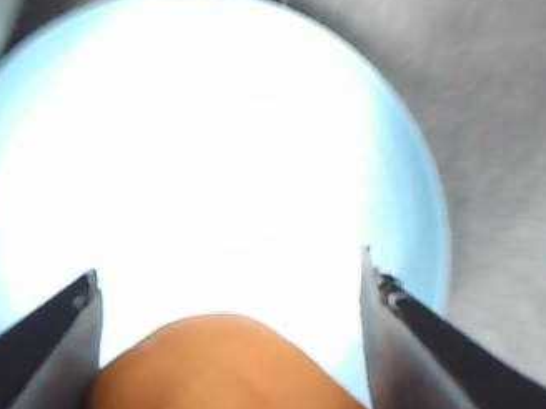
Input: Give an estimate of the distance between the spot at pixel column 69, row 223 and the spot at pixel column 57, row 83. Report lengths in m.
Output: About 0.058m, straight-line.
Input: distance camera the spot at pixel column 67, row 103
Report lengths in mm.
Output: Roughly 302mm from the viewpoint.
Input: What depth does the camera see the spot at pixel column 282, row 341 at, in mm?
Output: The camera is 103mm from the spot at pixel column 282, row 341.
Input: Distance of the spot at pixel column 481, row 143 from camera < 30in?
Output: yes
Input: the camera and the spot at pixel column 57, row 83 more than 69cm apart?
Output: no
